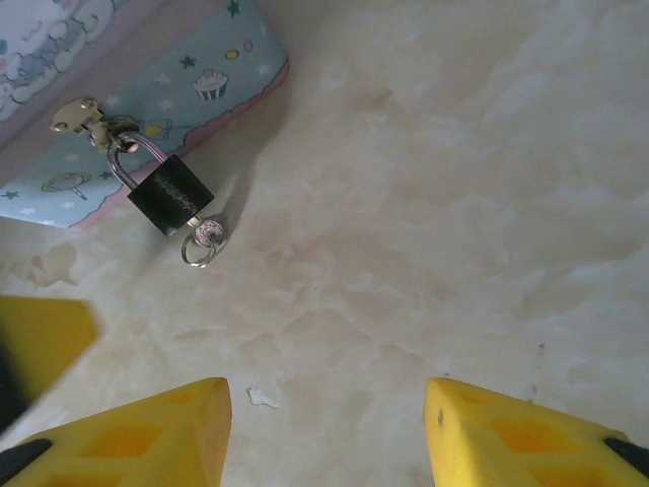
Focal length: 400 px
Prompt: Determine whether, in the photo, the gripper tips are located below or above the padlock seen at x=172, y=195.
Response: Below.

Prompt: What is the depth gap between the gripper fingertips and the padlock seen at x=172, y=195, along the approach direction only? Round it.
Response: 11 cm.

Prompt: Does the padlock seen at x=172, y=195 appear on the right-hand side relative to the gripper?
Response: No.

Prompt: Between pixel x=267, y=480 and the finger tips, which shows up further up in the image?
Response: The finger tips.

